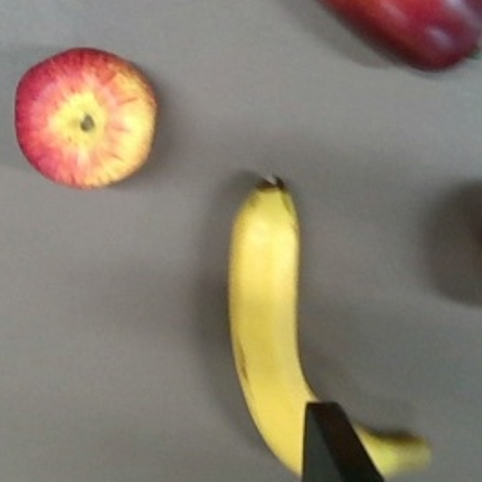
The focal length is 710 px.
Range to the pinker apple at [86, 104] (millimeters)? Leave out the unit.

341

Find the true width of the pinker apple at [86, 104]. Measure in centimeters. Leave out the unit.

6.8

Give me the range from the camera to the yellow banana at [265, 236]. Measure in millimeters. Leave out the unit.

377

